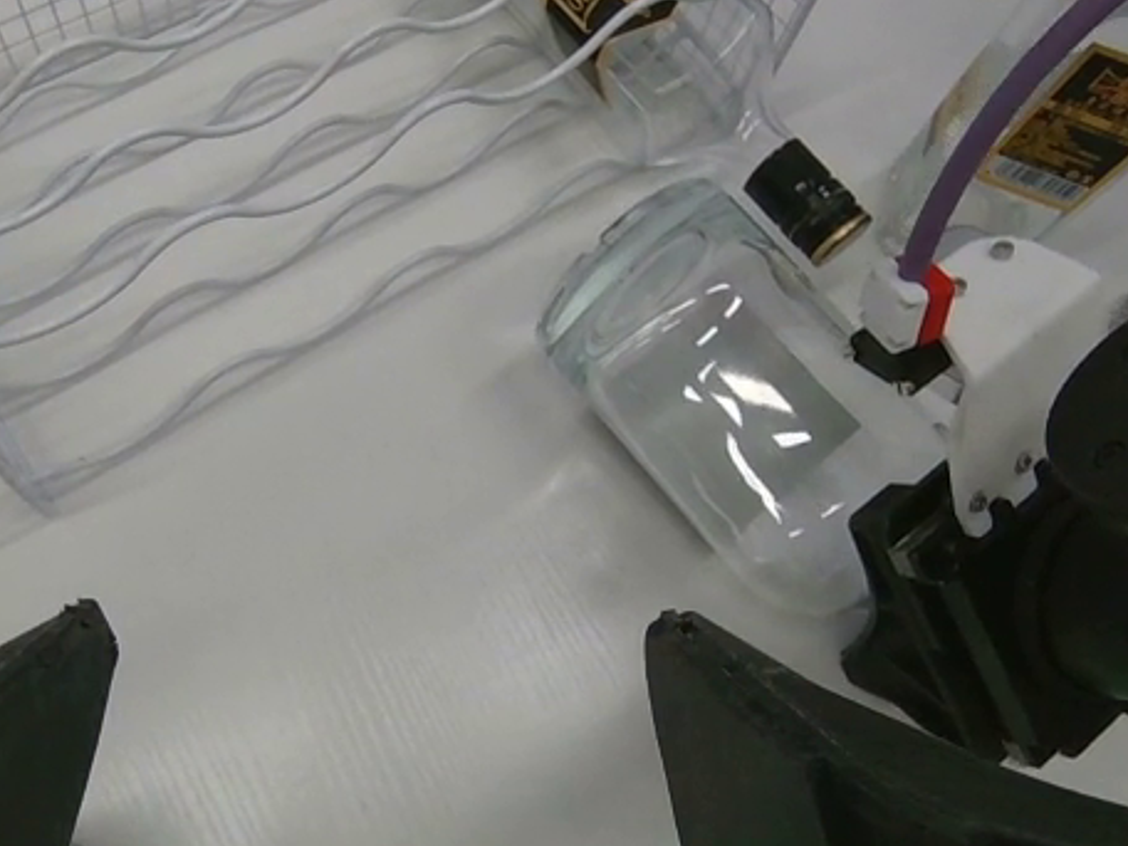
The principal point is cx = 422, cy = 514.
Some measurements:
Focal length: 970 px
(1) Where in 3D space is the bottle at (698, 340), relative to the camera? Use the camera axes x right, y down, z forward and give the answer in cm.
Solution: (11.0, -6.9, 38.3)
